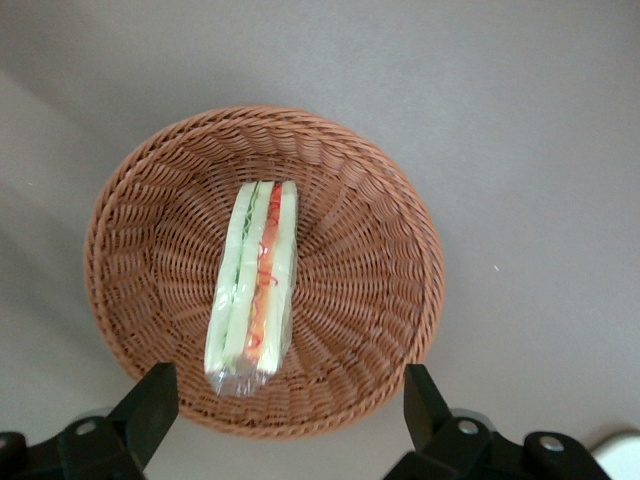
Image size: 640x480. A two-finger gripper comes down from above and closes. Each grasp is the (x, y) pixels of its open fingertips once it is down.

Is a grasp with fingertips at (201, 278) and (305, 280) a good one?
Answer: Yes

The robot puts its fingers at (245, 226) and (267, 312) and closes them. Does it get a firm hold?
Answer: No

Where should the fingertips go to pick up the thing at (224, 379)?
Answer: [[201, 283], [303, 284]]

